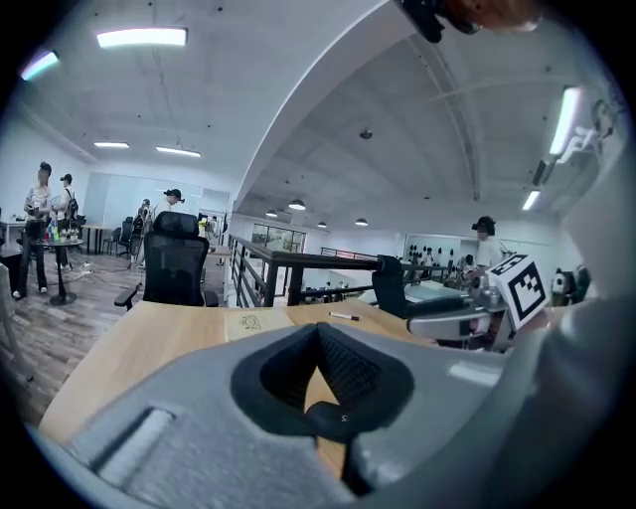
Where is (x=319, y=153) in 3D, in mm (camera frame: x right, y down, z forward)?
(62, -2619, 3587)

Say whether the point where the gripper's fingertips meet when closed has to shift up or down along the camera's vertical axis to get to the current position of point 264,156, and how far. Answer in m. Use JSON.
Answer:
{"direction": "up", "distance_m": 1.328}

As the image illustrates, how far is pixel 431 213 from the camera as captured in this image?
4.807 metres

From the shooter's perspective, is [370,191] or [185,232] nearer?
[185,232]

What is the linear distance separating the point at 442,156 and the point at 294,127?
369.3 centimetres

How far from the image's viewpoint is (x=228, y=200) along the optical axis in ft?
14.052

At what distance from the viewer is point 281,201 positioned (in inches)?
246.48

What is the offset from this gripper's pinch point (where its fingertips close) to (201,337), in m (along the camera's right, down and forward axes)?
(-0.361, 0.210, 0.242)

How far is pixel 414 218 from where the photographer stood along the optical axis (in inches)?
204.63

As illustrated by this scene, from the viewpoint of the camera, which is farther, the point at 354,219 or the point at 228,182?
the point at 354,219

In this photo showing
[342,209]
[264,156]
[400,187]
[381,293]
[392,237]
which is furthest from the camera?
[342,209]

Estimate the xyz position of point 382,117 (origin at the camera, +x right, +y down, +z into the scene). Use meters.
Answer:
(1.221, -2.522, 2.129)

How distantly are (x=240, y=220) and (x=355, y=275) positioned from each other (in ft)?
17.341

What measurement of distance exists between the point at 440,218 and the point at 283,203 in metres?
6.412

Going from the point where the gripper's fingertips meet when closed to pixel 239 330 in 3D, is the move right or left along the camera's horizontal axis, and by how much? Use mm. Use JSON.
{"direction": "left", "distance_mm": 236}

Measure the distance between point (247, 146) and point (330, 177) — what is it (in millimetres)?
2717

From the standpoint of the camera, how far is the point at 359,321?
2.165ft

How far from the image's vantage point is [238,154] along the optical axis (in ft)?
12.349

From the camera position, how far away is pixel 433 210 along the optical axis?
474.8 cm

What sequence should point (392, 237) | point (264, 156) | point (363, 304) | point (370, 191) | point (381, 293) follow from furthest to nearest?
point (392, 237)
point (370, 191)
point (264, 156)
point (381, 293)
point (363, 304)

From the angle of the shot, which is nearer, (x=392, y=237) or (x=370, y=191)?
(x=370, y=191)

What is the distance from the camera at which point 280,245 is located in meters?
6.649

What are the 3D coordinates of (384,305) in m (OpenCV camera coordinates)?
(0.481, 0.391, 0.990)

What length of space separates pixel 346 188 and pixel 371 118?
3.137 metres

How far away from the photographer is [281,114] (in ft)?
3.293

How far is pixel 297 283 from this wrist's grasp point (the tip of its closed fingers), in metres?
0.762

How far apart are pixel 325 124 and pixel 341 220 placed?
440.3cm
